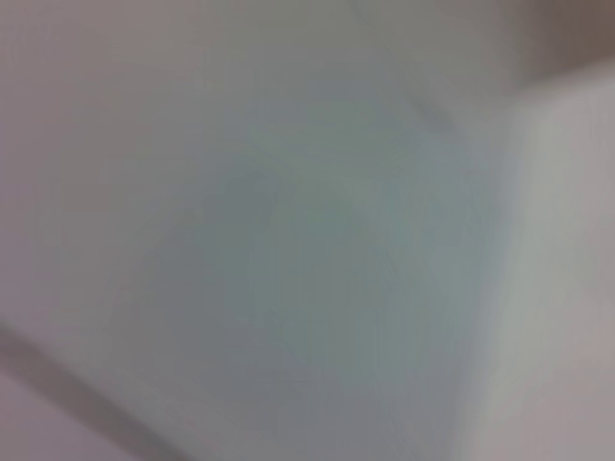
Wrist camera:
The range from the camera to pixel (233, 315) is 32 cm.
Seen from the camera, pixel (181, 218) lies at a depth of 31 cm.
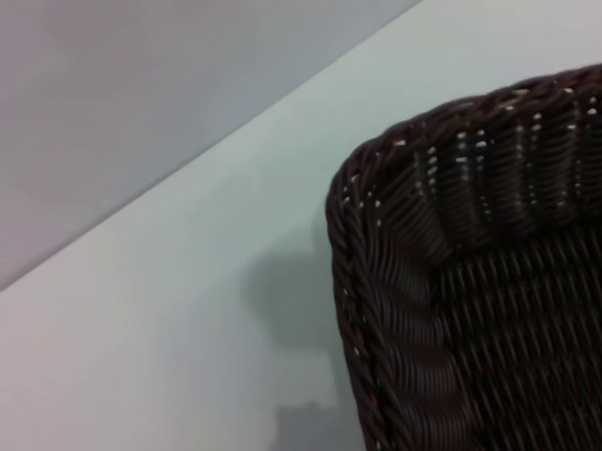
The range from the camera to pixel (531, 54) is 40 cm.
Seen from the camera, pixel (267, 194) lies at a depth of 41 cm.
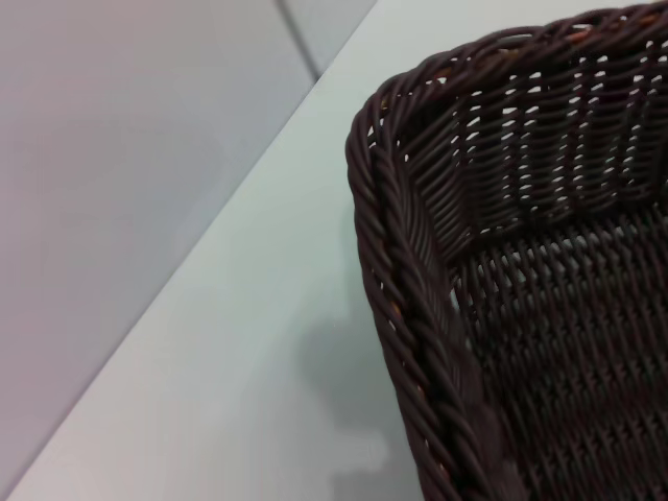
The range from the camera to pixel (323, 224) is 41 cm.
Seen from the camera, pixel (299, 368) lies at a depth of 38 cm.
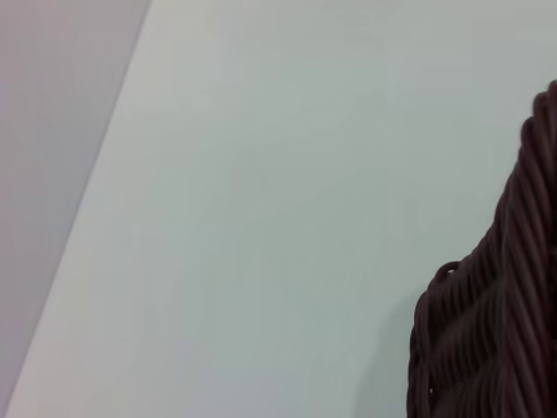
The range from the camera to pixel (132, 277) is 50 cm.
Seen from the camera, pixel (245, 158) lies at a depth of 53 cm.
